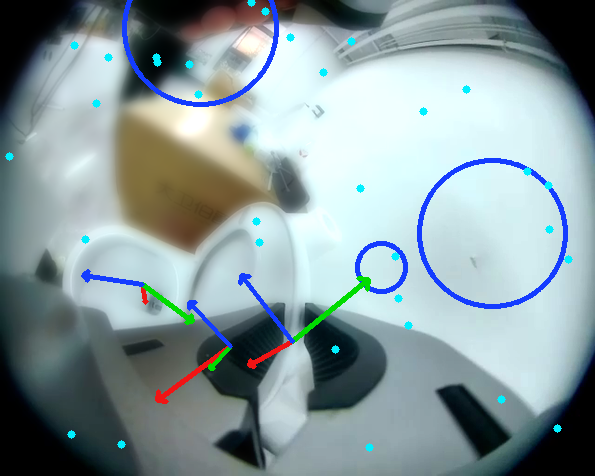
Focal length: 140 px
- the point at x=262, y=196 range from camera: 19.2 inches
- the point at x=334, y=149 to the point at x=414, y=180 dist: 20.7 inches
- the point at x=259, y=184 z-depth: 18.9 inches
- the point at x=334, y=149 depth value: 28.4 inches
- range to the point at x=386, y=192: 15.6 inches
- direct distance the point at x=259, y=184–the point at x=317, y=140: 31.3 inches
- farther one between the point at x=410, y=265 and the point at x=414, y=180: the point at x=414, y=180
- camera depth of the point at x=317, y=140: 37.8 inches
